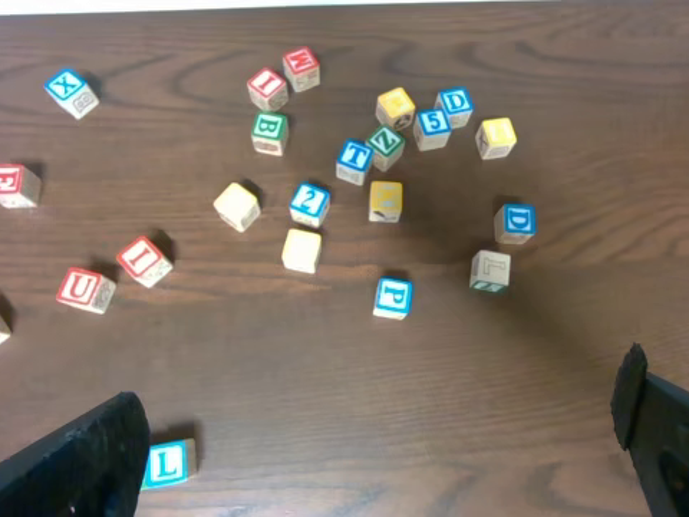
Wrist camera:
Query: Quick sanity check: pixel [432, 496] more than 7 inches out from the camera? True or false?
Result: true
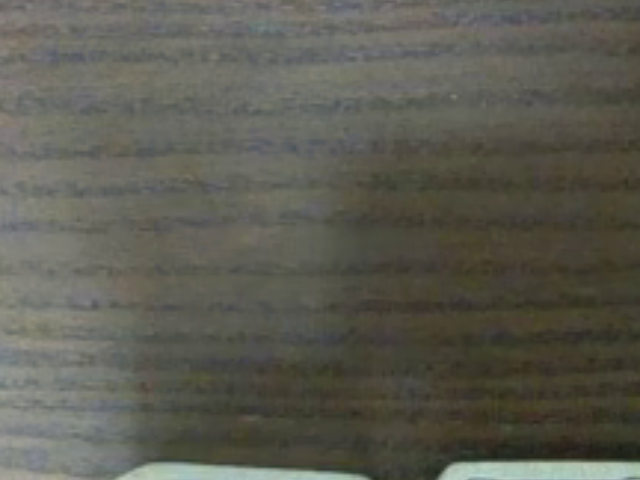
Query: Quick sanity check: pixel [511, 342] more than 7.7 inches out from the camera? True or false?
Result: false
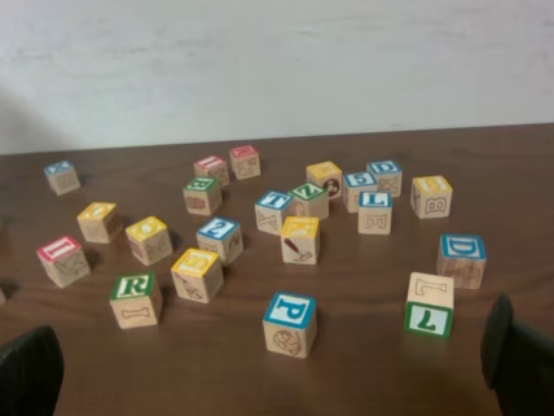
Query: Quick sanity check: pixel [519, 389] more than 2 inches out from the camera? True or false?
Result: true
